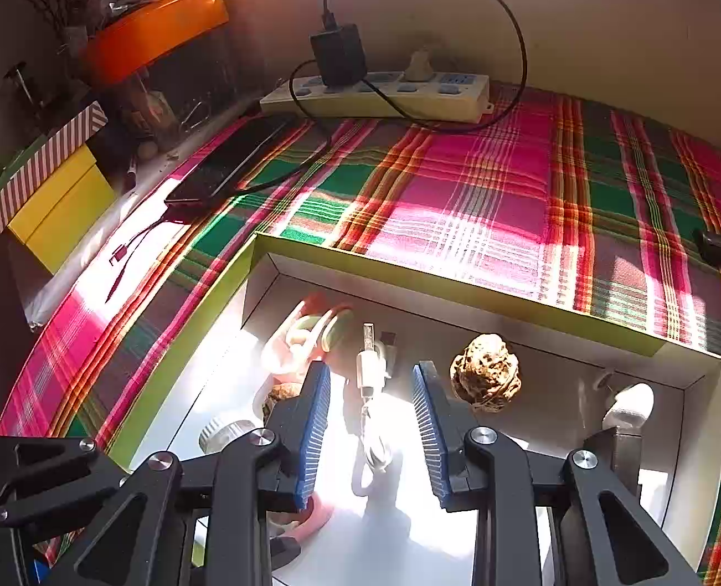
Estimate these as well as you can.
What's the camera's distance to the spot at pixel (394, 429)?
About 0.137 meters.
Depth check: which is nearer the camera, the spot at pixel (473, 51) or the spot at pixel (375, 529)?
The spot at pixel (375, 529) is the nearer one.
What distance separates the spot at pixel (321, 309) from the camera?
Somewhere near 0.163 meters.
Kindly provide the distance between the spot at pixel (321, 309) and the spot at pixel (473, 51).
They're about 0.352 meters apart.
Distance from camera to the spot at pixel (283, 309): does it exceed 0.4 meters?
no
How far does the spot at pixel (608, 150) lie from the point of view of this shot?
Somewhere near 0.220 meters.
